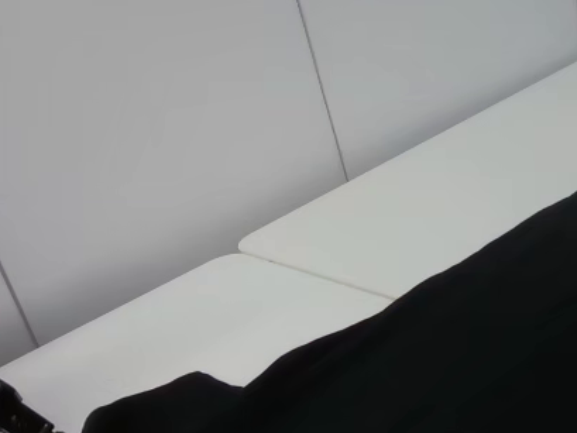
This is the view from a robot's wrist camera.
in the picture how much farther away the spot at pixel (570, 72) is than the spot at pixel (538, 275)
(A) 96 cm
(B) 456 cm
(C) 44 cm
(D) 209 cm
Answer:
C
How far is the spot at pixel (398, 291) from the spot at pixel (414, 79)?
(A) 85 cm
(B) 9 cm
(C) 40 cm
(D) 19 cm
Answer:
C
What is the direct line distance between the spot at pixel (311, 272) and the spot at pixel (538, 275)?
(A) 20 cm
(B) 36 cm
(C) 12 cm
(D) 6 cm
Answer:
A
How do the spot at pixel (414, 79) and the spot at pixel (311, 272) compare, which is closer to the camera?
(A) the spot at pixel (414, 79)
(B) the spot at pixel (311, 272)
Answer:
B
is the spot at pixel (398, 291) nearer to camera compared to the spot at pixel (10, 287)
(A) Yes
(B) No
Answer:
A
